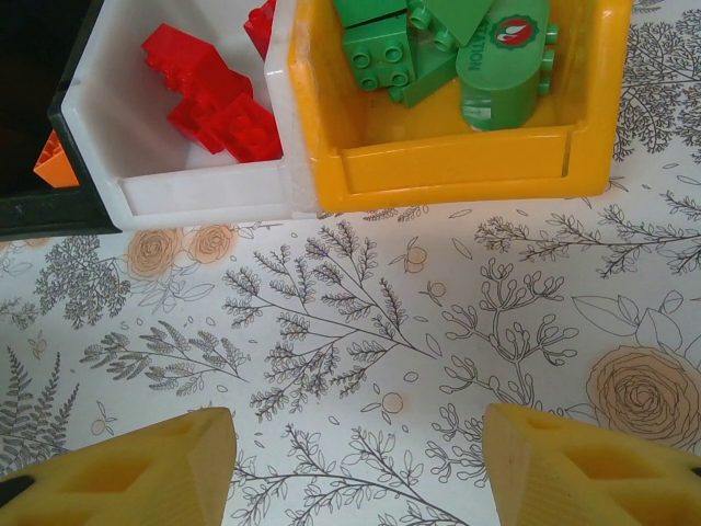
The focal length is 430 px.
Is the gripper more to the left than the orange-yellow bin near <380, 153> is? yes
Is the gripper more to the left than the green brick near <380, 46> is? yes
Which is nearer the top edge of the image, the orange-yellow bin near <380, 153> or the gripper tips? the orange-yellow bin near <380, 153>
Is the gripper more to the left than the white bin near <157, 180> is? no
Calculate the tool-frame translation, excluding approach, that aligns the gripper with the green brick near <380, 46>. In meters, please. right: 0.013 meters and up: 0.079 meters
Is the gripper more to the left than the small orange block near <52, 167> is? no
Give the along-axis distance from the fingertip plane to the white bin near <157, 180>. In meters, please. approx. 0.144 meters
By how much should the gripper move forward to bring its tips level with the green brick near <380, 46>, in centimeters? approx. 15.6 centimeters
